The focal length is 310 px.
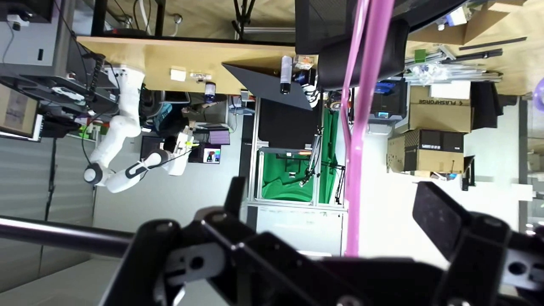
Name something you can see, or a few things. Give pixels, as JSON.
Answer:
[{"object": "black rod", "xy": [63, 236]}, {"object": "pink hanger", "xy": [355, 187]}]

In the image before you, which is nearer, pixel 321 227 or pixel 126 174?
pixel 126 174

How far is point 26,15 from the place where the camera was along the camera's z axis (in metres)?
1.957

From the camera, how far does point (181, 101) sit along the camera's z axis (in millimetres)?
3374

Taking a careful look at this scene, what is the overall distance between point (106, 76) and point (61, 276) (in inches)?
127.62

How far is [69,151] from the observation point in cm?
406.6

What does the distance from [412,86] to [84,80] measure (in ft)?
10.680

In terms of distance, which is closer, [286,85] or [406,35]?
[406,35]

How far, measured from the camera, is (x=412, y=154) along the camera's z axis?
11.503 feet

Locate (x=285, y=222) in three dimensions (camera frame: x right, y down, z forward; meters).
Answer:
(0.158, 0.871, 4.034)

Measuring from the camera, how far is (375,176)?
4208 millimetres

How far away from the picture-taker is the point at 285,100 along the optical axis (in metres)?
2.051

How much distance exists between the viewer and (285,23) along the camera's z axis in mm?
2722

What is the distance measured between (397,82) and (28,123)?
12.098 ft

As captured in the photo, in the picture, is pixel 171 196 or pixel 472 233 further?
pixel 171 196

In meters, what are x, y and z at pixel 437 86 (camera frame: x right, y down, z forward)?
(1.836, -0.768, 3.506)

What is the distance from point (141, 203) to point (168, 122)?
5.096ft

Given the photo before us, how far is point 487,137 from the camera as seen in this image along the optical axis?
400.9 centimetres
